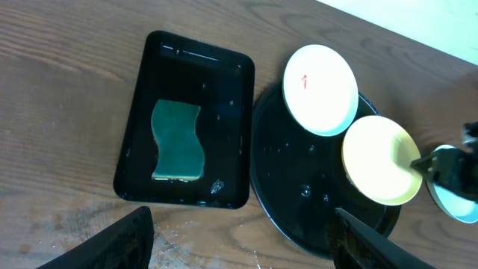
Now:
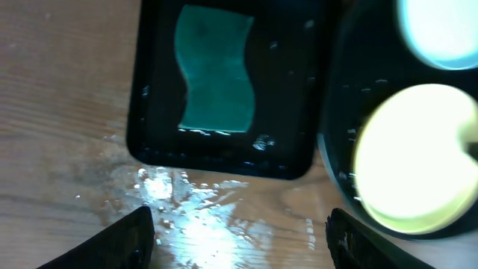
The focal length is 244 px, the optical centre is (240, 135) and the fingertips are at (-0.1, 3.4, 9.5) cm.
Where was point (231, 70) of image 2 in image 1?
[189, 137]
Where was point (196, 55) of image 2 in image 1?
[165, 128]
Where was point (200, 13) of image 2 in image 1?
[168, 104]
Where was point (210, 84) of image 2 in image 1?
[174, 146]
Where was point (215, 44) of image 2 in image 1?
[177, 122]
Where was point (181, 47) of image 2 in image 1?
[155, 123]
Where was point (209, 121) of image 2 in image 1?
[174, 170]
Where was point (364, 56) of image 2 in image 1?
[274, 129]
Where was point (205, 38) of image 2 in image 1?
[170, 118]
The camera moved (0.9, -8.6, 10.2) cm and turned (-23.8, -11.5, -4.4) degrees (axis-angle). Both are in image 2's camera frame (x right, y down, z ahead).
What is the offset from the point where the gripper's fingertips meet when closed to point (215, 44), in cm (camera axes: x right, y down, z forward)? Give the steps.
In image 1: (177, 122)
Lens distortion: small
With the camera's turn undone = (177, 122) rotated by (23.8, 11.5, 4.4) degrees = (229, 10)
Parallax in y = 10 - 44 = -34 px
Pixels from centre = 10 - 135 = -125 px
Depth = (focal length · move down - pixels from centre · move ahead) / parallax = (244 · (-8.6) - (-125) · 10.2) / (-34) = (-2098.4 - (-1275)) / (-34) = -823.4 / (-34) = 24.2 cm
Right of the camera = (x - centre x) · depth / focal length = (215 - 240) · 24.2 / 244 = -2.5 cm
Down from the camera = (y - centre y) · depth / focal length = (44 - 135) · 24.2 / 244 = -9.0 cm
From the fingertips = (right, down, depth) - fingertips = (-2.5, -9.0, 24.2) - (-0.1, 3.4, 9.5) = (-2.4, -12.4, 14.7) cm
Between the fingers? no
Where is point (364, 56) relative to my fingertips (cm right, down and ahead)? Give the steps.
In image 1: (274, 129)
Lens distortion: small
With the camera's turn undone = (274, 129) rotated by (23.8, 11.5, 4.4) degrees = (338, 22)
Parallax in y = 22 - 56 = -34 px
Pixels from centre = 22 - 135 = -113 px
Depth = (focal length · move down - pixels from centre · move ahead) / parallax = (244 · (-8.6) - (-113) · 10.2) / (-34) = (-2098.4 - (-1152.6)) / (-34) = -945.8 / (-34) = 27.8 cm
Right of the camera ≈ 14.3 cm
Down from the camera ≈ -9.1 cm
From the fingertips = (right, down, depth) - fingertips = (14.3, -9.1, 27.8) - (-0.1, 3.4, 9.5) = (14.4, -12.5, 18.3) cm
Between the fingers? no
